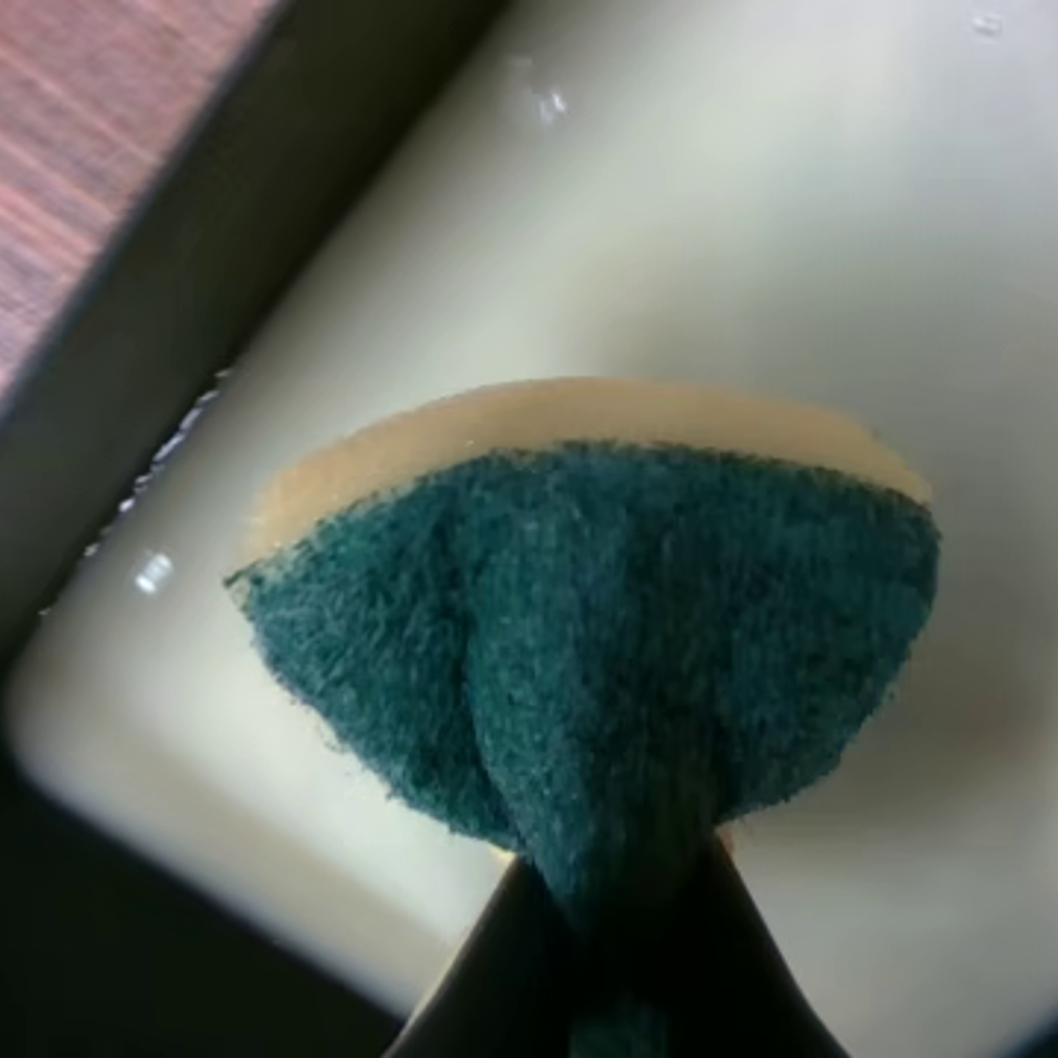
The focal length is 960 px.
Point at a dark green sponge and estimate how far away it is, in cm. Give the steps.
Pixel: (589, 630)
Edge pixels: (391, 788), (788, 461)
Size in the image = √((788 - 391)² + (788 - 461)²) = 514 px
Real size ≈ 4.4 cm
Distance = focal length × real size / size in the image = 960 × 4.4 / 514 = 8.2 cm
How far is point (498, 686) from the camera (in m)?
0.08
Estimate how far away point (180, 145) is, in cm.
12.1
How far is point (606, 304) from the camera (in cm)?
12.4
